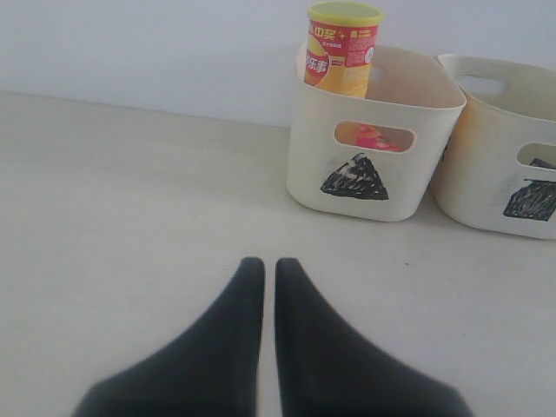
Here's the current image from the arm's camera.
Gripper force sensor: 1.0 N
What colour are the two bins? The bins are an off-white cream colour.
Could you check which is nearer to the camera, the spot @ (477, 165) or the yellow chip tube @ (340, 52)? The yellow chip tube.
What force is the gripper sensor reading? The gripper force sensor reads 1.0 N.
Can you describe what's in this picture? A robot's dark gripper fingers reach over a pale surface towards two bins with dark patches on their sides, one of which has a tube standing in it.
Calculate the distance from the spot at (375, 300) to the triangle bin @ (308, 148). Approximately 165 millimetres.
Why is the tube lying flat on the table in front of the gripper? It isn't; it's upright in a bin.
